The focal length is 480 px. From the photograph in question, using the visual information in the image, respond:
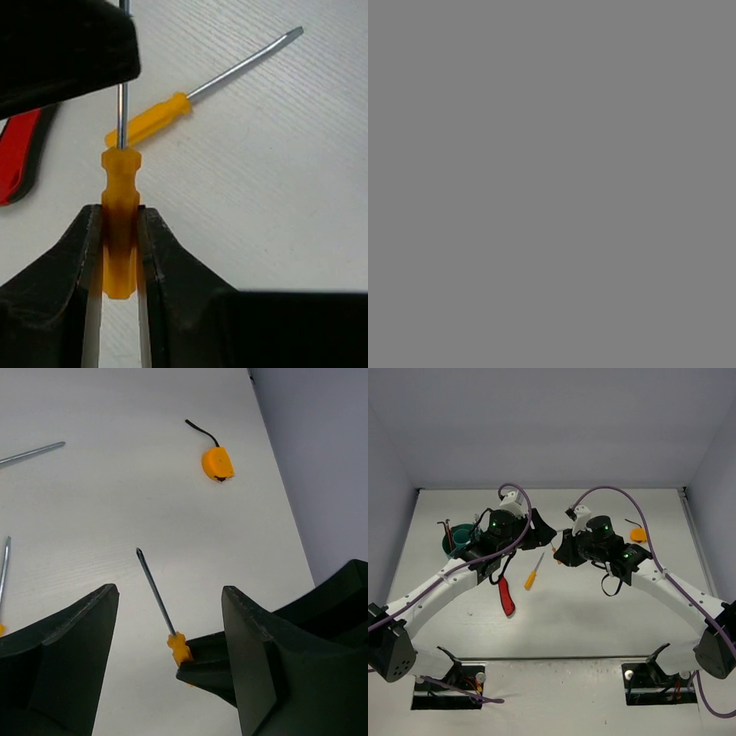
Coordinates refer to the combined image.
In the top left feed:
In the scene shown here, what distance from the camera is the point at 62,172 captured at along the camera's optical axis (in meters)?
0.37

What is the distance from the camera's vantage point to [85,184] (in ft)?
1.20

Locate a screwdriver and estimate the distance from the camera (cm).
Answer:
(119, 172), 13.5 cm

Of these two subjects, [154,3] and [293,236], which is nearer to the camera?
[293,236]

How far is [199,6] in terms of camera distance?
35.5 centimetres

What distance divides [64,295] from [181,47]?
0.993 ft

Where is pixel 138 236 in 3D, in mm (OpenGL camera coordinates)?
(-13, -15, -137)

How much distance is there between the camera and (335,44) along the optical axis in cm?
33.0

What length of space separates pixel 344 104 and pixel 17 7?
285 millimetres

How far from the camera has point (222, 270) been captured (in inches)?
13.25

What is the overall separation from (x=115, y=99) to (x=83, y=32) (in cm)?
29.0

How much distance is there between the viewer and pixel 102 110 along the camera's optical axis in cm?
36.7

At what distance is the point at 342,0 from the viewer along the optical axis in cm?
33.1

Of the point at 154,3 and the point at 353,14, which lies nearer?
the point at 353,14

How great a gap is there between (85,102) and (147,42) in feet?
0.22

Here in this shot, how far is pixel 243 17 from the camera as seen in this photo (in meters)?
0.35

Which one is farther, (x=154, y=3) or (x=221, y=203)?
(x=154, y=3)

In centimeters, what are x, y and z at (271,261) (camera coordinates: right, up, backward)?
(5.6, -5.1, -32.9)
